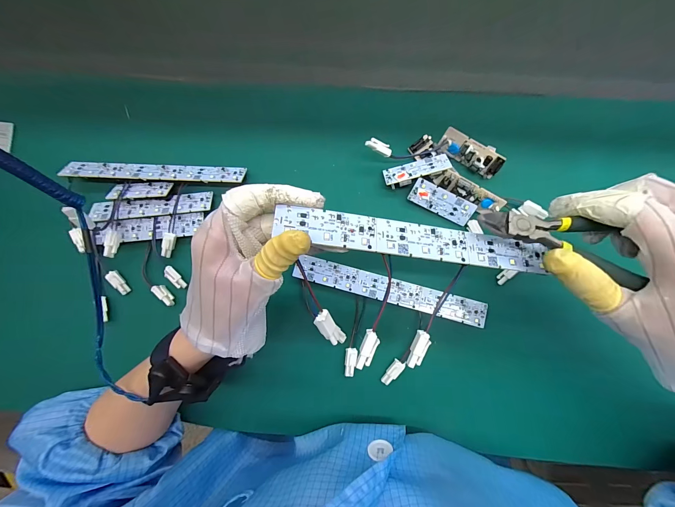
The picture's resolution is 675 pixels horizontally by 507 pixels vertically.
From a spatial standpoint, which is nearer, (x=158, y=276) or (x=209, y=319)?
(x=209, y=319)

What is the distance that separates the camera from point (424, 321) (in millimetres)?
287

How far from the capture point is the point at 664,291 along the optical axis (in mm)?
155

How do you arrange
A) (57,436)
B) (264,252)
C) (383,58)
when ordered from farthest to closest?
1. (383,58)
2. (57,436)
3. (264,252)

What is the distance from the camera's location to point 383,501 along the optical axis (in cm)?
19.5

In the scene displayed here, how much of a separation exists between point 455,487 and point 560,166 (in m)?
0.314

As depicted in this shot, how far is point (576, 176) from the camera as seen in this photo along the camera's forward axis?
1.016 ft

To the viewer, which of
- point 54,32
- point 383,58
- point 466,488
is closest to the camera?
point 466,488

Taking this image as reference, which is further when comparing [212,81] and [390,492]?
[212,81]

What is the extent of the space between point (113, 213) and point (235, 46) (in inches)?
8.88

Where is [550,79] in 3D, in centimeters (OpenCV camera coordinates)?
(22.9, -18.7, 31.4)

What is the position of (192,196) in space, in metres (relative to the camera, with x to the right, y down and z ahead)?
(-0.154, -0.060, 0.310)

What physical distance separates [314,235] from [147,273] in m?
0.229

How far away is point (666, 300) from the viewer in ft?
0.506

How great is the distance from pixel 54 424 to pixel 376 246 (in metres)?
0.308

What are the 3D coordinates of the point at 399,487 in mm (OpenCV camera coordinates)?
(42, 160, 200)

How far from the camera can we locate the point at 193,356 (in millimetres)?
232

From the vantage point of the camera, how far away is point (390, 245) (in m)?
0.184

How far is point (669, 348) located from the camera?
16.1 cm

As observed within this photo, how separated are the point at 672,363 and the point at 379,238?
179 millimetres

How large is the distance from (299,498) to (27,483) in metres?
0.222

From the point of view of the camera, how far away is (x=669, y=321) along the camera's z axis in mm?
156
